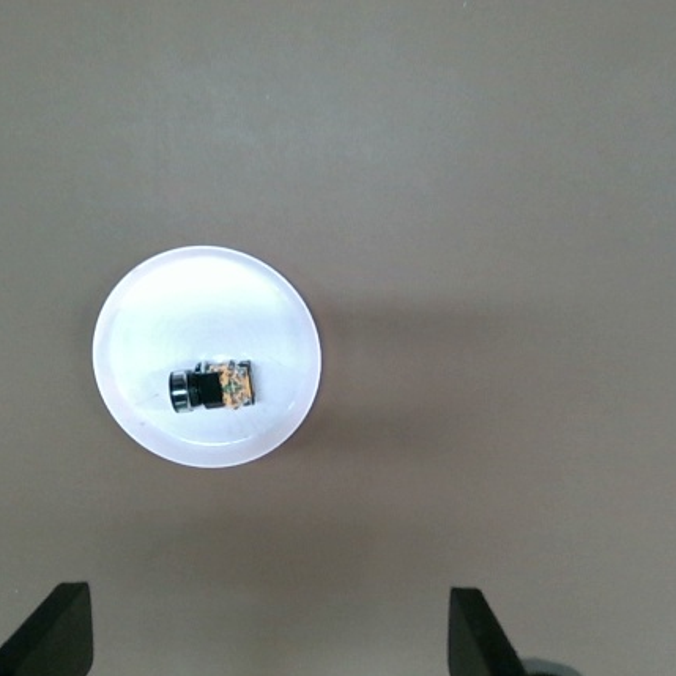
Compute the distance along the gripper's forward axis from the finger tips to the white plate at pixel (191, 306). 14 in or so.
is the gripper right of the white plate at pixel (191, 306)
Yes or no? Yes.
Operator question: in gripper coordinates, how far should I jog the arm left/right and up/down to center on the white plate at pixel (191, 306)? The gripper should go 3 in left and 3 in up.
